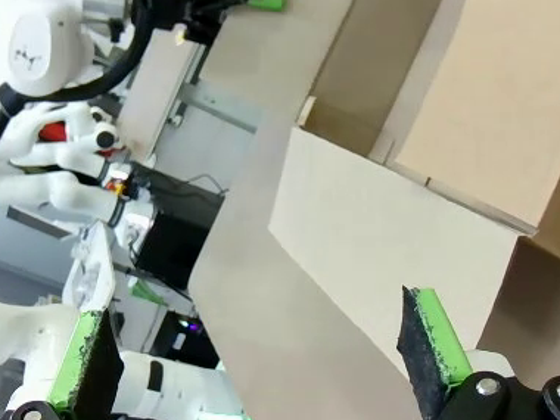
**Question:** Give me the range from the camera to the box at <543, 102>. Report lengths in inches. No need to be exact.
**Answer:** 11

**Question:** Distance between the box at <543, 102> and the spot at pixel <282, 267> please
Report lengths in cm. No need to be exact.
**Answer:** 48

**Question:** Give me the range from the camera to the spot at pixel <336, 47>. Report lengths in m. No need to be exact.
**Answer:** 0.56

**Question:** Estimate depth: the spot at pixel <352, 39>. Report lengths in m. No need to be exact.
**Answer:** 0.57

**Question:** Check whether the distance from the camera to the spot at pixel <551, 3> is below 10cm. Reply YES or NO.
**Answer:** NO.

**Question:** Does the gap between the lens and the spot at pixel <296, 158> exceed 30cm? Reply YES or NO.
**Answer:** YES.

